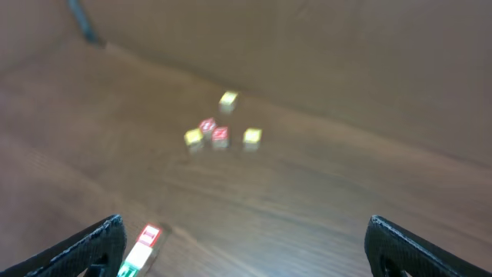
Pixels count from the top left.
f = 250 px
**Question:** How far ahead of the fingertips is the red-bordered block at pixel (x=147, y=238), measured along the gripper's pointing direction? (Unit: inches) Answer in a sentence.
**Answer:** Depth-wise, along the approach, the red-bordered block at pixel (x=147, y=238) lies in front of the fingers by 8.7 inches.

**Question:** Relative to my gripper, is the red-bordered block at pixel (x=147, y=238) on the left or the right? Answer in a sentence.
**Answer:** For alignment with the red-bordered block at pixel (x=147, y=238), the direction of travel is left.

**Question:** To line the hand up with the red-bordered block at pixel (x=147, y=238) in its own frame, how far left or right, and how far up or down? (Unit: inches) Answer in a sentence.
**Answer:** In the tool frame, pointing the fingers straight at the red-bordered block at pixel (x=147, y=238) calls for a shift of 6.1 inches left and 9.5 inches down.

